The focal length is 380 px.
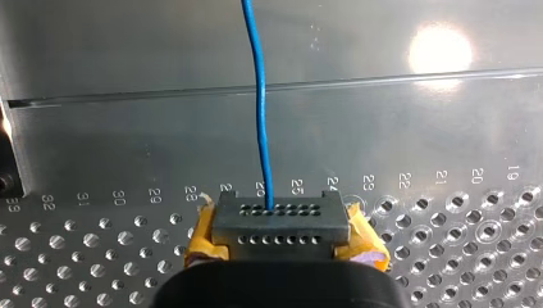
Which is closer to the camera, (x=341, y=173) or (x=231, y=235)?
(x=231, y=235)

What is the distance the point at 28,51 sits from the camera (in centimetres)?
19.4

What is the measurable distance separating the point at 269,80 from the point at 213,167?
56 millimetres

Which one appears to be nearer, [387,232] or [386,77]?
[386,77]

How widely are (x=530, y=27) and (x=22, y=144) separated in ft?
0.885

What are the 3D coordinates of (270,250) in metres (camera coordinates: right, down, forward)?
(-0.001, 0.025, 0.110)

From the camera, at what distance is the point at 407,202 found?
8.64 inches

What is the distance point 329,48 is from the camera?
195 millimetres

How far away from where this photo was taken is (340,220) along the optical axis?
112 mm

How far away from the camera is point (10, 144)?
0.667ft

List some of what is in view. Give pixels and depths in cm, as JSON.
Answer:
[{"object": "table", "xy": [448, 256], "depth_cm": 22.9}]

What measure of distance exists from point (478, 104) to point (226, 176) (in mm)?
140

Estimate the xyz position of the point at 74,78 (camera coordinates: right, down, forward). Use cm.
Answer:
(-10.1, -4.4, 19.8)

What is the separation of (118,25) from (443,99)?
0.556 feet

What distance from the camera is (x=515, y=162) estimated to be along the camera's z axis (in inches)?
8.38

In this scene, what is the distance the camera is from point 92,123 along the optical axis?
8.07 inches

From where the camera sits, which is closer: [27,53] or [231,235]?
[231,235]

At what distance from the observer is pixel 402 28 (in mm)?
192
